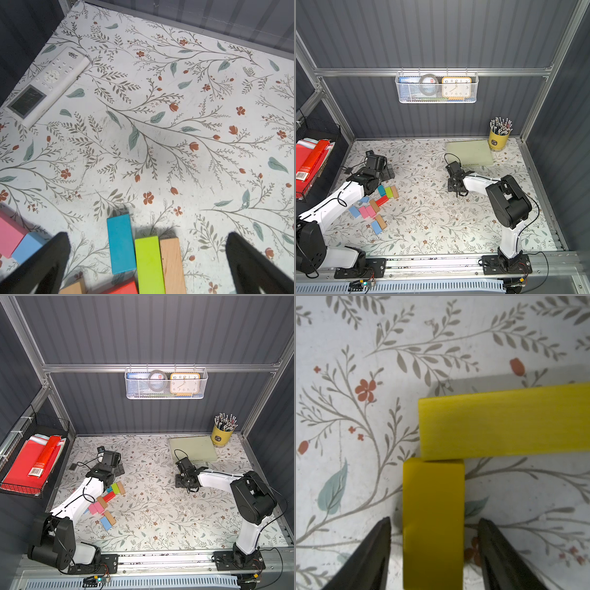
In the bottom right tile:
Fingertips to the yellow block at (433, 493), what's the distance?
2.4 centimeters
